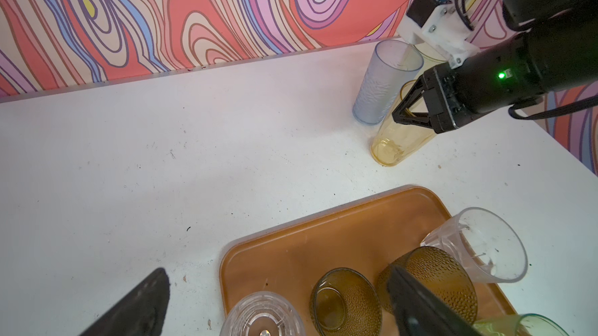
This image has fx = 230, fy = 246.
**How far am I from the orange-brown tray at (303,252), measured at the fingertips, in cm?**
26.4 cm

